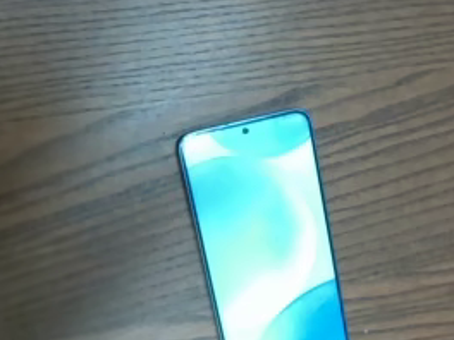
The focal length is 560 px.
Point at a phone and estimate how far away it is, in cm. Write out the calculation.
Position in the image: (248, 158)
Edges: (205, 266), (331, 238)
Span in pixels = sqrt((331 - 205)**2 + (266 - 238)**2) = 129 px
True span ~ 7.4 cm
Distance from the camera = focal length * true span / span in pixels = 560 * 7.4 / 129 = 32.1 cm
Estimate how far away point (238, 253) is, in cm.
31.4
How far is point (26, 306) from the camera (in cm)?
30.6
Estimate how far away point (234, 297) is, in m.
0.318
